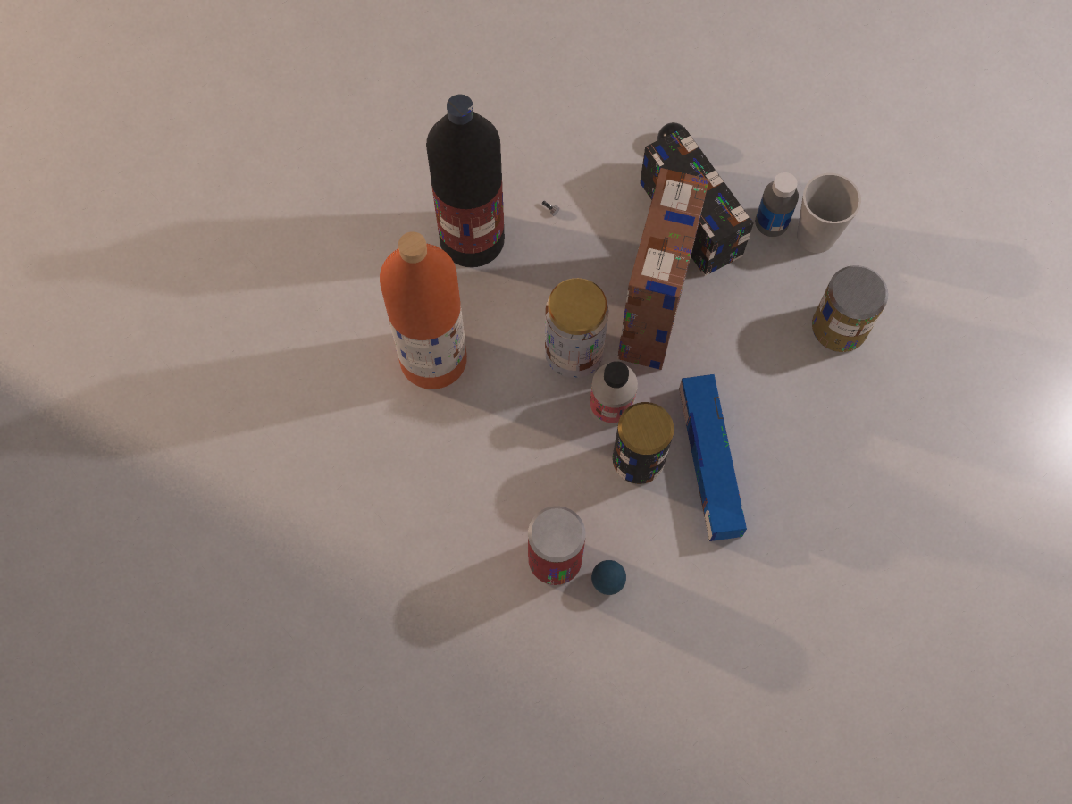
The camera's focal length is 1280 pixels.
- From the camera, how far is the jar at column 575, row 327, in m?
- around 1.53 meters
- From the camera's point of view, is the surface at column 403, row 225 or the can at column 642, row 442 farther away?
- the surface at column 403, row 225
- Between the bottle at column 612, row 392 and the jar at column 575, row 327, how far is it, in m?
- around 0.09 meters
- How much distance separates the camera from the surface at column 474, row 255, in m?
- around 1.69 meters
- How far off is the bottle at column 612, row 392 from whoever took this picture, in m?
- around 1.55 meters
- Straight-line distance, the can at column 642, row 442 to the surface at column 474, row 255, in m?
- around 0.37 meters
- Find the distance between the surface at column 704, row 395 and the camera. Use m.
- around 1.61 meters
